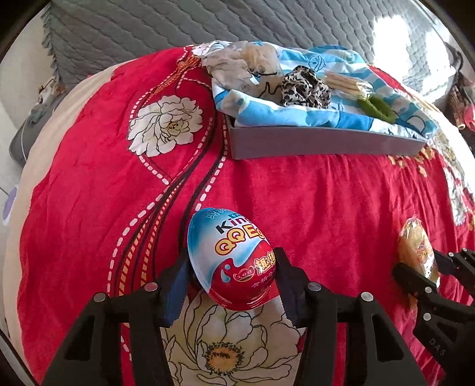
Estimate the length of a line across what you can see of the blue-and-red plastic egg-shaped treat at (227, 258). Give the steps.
Actual size ~ 4.5 cm
Endpoints: (193, 270), (270, 244)
Size in the image = sqrt((270 - 193)**2 + (270 - 244)**2) = 81 px
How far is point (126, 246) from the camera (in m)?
0.117
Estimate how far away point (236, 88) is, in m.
0.158
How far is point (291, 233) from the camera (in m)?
0.137
